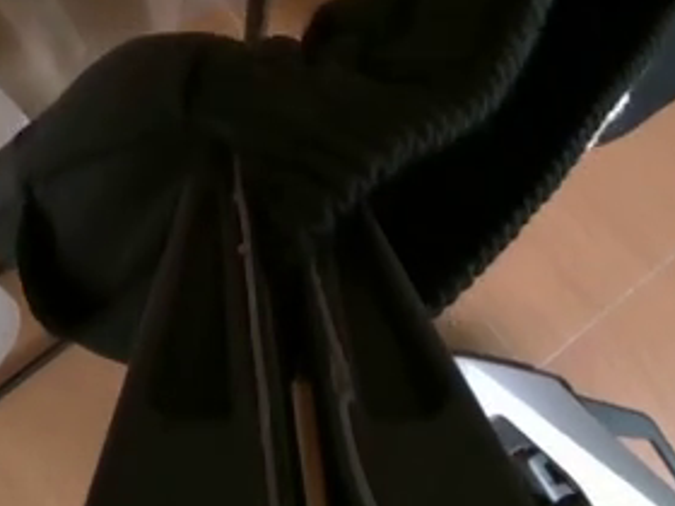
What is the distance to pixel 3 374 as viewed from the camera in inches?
49.21

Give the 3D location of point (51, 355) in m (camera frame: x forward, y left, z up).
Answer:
(1.133, 0.425, -0.154)

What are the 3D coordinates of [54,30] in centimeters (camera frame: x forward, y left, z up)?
(99.0, 37.4, 29.5)

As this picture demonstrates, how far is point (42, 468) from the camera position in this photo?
125.3 centimetres

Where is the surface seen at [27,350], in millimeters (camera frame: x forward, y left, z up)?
(1258, 514, -164)

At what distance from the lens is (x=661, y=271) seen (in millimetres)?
1439

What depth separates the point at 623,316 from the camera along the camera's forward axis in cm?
142.2

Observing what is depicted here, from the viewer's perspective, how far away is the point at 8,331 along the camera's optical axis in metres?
0.900

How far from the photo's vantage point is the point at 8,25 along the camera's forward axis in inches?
32.75

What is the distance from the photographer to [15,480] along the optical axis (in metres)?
1.249

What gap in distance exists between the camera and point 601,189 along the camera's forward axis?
144.2 centimetres

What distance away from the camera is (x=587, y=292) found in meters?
1.419
